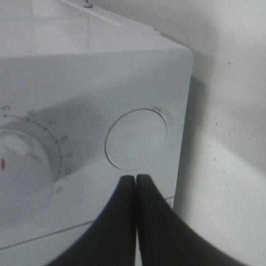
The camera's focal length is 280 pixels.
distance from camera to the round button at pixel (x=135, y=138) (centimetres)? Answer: Around 14.2 centimetres
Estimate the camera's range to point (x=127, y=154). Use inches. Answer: Around 5.7 inches
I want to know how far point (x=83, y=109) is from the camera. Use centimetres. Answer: Around 12.1 centimetres
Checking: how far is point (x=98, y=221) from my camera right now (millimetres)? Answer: Around 84 millimetres
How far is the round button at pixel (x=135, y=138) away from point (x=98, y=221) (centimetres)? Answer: Around 6.4 centimetres
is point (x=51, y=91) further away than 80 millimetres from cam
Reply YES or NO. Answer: YES
